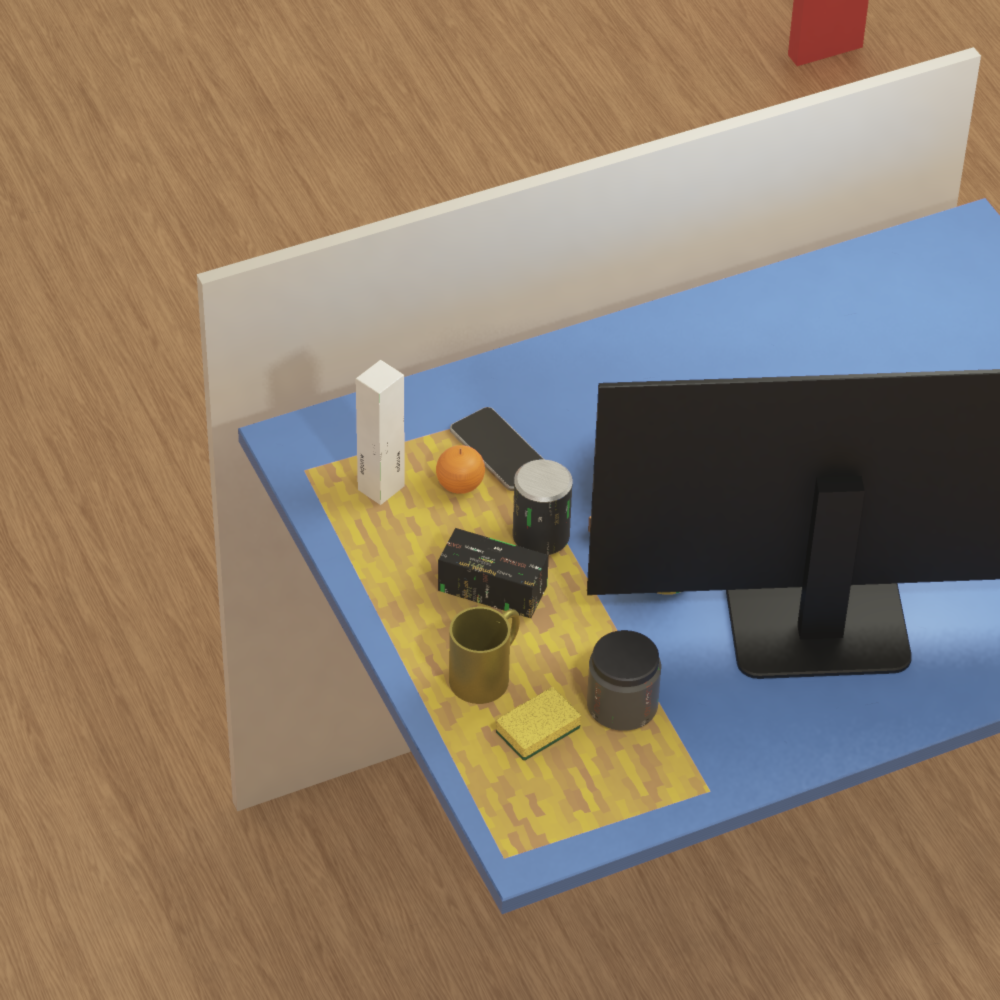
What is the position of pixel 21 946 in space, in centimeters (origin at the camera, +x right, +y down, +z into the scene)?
(-71.6, 66.8, 489.9)

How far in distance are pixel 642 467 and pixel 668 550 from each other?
155 mm

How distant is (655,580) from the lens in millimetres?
4047

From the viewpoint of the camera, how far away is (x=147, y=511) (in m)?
5.51

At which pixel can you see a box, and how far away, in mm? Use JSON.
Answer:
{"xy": [493, 572], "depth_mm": 4107}

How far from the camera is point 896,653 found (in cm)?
409.4

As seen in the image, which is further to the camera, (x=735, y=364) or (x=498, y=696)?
(x=735, y=364)

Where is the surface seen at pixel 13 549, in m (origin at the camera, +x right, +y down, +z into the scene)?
(-0.809, 0.082, 5.442)

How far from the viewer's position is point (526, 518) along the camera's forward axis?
163.79 inches

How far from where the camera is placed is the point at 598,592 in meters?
4.06

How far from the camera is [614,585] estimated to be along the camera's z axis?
13.282 feet

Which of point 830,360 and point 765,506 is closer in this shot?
point 765,506

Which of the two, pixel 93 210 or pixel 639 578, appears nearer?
pixel 639 578

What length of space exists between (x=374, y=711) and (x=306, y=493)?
0.85m

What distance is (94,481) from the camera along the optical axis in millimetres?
5550

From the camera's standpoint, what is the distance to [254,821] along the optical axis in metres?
5.07

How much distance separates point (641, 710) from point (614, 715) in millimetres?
33

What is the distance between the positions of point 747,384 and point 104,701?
5.745 ft
